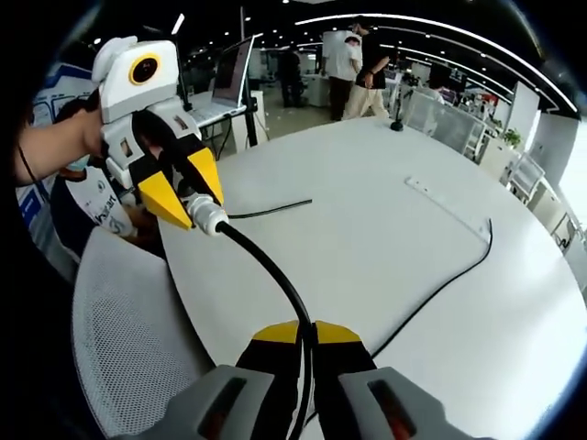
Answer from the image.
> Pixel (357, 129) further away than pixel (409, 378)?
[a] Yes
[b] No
[a]
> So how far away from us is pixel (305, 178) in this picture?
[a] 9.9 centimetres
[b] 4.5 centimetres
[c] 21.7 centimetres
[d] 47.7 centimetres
[d]
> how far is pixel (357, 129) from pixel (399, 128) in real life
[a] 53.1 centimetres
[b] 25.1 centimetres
[b]
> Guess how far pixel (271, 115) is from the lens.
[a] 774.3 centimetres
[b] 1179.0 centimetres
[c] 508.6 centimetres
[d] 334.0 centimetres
[d]
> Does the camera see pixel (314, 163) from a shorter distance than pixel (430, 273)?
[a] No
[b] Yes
[a]
